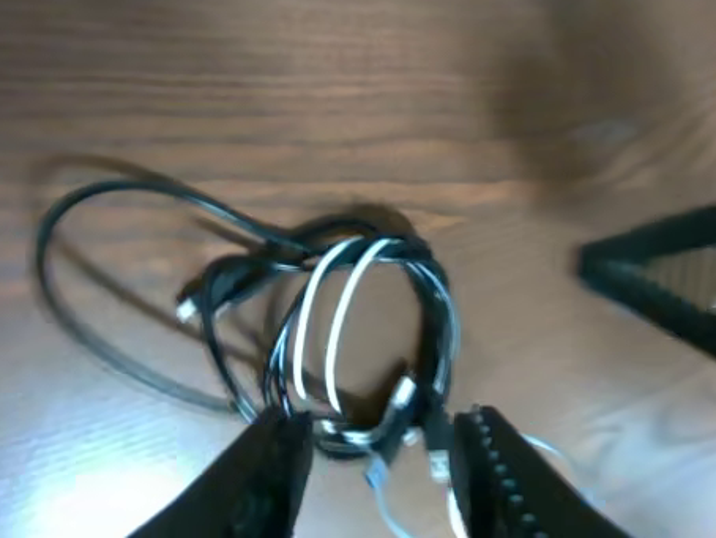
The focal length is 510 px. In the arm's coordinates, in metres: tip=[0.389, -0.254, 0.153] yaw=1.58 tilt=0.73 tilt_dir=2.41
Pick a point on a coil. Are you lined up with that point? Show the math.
Coil: pixel (346, 325)
Where the gripper would land if lowered vertically: (194, 345)
Offset right in the picture ≈ 0.076 m
Offset up in the picture ≈ 0.007 m
Picture right, in the arm's axes = (cos(yaw), sin(yaw)) = (cos(1.58), sin(1.58)) = (-0.009, 1.000)
Picture up, in the arm's axes = (-sin(yaw), cos(yaw)) = (-1.000, -0.009)
Move = offset right * picture right + offset up * picture up = 0.076 * (-0.009, 1.000) + 0.007 * (-1.000, -0.009) = (-0.008, 0.076) m
Target = tip + move = (0.389, -0.254) + (-0.008, 0.076) = (0.381, -0.178) m
Distance to move = sqrt((-0.008)^2 + 0.076^2) = 0.076 m
Lined up (within 0.02 m)? 0.076 >= 0.02, so no
